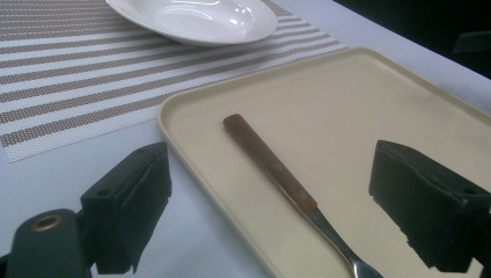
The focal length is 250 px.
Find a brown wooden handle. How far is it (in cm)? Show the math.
Location: (239, 129)
Edge pixels: (228, 117), (311, 210)
Span in pixels = √((311 − 228)² + (210 − 117)²) = 125 px
Actual span ≈ 9.8 cm
Distance from the camera = focal length × actual span ÷ span in pixels = 250 × 9.8 ÷ 125 = 19.6 cm
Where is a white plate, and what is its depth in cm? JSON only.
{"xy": [199, 22], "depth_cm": 34.1}
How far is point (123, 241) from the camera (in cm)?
6.5
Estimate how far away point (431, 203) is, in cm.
6.6
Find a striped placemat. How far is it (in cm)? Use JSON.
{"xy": [93, 71], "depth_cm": 23.2}
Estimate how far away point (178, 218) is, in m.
0.16
